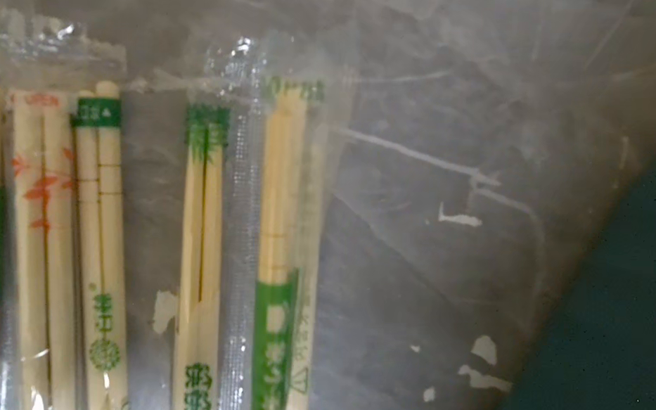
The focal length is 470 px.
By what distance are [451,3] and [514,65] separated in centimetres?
2.5

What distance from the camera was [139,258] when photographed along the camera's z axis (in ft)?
0.367

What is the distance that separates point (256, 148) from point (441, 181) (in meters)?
0.053

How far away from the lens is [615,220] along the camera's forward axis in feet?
0.496

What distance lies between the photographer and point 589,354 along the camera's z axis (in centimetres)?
13.1

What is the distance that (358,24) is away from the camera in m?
0.125

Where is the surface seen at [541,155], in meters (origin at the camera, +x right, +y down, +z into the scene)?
(0.059, -0.013, 0.147)

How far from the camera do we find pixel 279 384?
11.5cm

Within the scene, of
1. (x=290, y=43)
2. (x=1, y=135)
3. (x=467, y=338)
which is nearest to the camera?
(x=1, y=135)

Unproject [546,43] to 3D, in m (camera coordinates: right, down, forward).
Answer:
(0.059, -0.042, 0.144)

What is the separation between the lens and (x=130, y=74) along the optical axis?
0.350ft

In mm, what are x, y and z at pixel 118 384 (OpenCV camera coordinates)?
(-52, 42, 109)

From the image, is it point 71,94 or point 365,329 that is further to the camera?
point 365,329

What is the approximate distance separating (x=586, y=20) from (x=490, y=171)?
0.048m

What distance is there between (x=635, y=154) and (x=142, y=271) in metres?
0.147

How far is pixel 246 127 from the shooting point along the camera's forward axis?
0.386 feet

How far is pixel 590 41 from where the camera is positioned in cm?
14.8

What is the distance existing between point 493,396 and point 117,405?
109 millimetres

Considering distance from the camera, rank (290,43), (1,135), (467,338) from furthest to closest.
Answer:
(467,338) > (290,43) > (1,135)

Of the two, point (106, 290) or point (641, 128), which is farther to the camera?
point (641, 128)

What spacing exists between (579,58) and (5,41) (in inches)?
5.93

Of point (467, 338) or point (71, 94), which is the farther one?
point (467, 338)

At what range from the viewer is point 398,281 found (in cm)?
13.6
